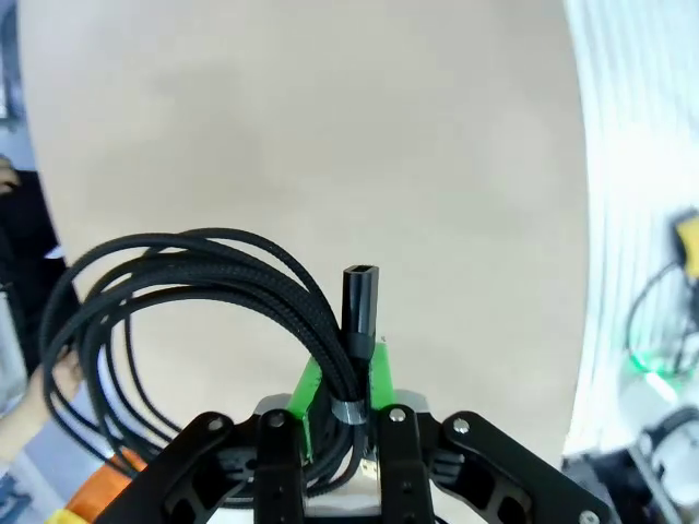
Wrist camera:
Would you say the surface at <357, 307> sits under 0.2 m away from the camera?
Yep.
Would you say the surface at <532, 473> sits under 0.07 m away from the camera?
Nope.
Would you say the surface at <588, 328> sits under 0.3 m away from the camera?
Nope.
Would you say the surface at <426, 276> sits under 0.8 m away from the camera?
Yep.
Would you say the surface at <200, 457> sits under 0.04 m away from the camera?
Nope.
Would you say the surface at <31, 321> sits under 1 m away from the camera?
Yep.
